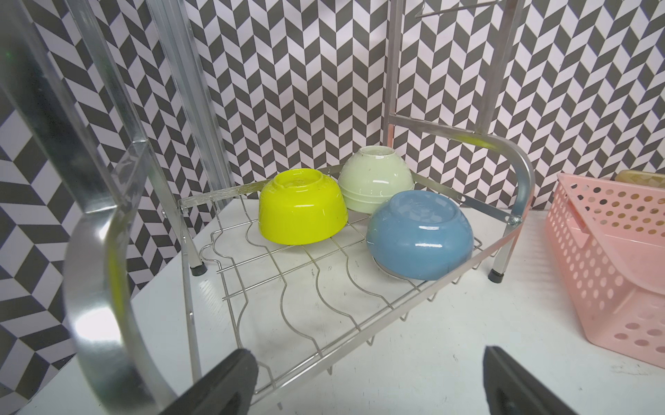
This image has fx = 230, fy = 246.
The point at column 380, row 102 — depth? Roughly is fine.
About 420 millimetres.
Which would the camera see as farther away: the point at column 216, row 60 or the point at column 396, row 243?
The point at column 216, row 60.
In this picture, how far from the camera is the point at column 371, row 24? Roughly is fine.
About 366 millimetres.
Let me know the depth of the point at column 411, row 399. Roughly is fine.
About 193 millimetres.
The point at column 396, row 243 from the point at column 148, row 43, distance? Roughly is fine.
About 438 millimetres.
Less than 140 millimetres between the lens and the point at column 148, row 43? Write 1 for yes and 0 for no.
0
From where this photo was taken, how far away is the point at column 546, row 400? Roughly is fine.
About 63 millimetres.
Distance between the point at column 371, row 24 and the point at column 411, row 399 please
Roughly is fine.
About 458 millimetres.
